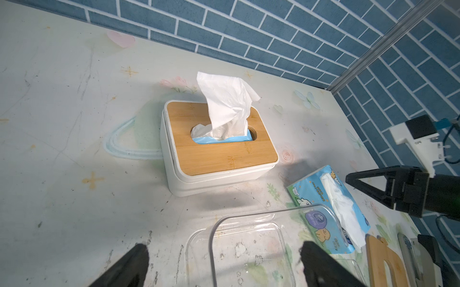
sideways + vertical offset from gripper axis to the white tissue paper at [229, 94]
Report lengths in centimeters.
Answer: right 0.5 centimeters, up 6.0 centimeters
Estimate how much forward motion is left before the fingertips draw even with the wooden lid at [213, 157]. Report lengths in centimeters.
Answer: 13.4 centimeters
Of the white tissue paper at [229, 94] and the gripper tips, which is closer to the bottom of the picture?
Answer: the gripper tips
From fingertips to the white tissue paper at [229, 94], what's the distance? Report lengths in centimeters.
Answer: 15.7 centimeters
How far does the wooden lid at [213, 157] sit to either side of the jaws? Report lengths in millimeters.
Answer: left 16 millimeters
